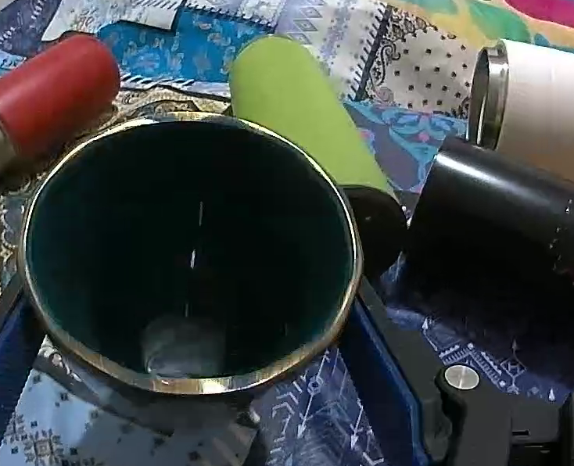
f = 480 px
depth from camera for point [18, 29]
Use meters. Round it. 0.61 m
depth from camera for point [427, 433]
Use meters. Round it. 0.07 m
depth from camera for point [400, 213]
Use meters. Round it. 0.19 m
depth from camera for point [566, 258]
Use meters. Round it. 0.17 m
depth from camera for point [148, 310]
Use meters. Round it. 0.15 m
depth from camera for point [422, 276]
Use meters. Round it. 0.23 m
